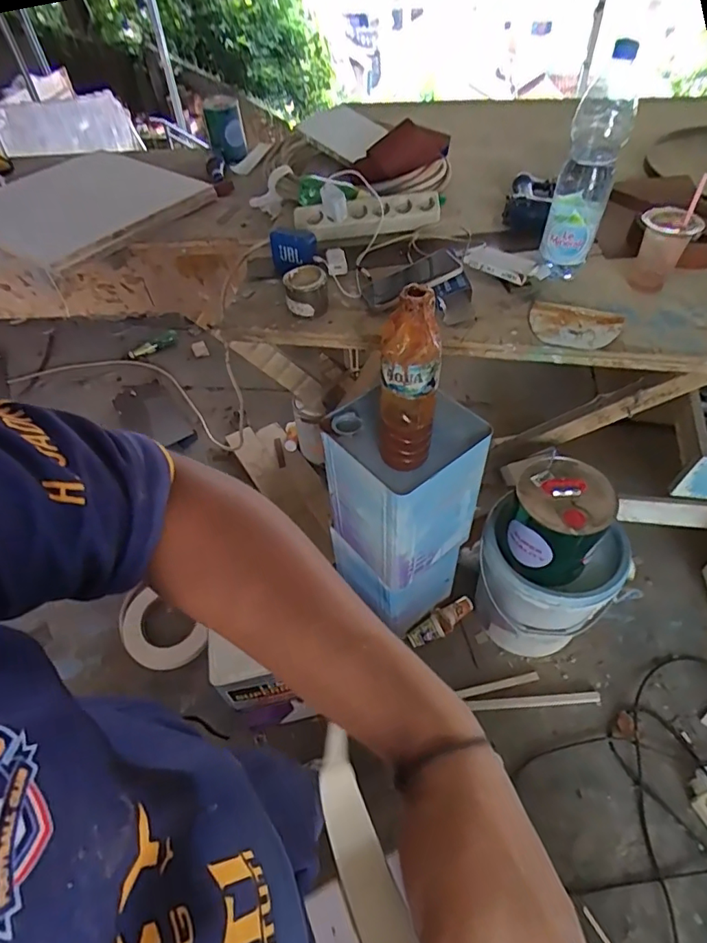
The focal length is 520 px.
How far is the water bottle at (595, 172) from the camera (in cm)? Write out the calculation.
Opposite edges: (628, 38), (556, 276)
Physical span ≈ 41.7 cm
Apparent span = √((628 - 556)² + (276 - 38)²) = 249 px
Depth = focal length · physical span / apparent span = 520 · 41.7 / 249 = 87.1 cm
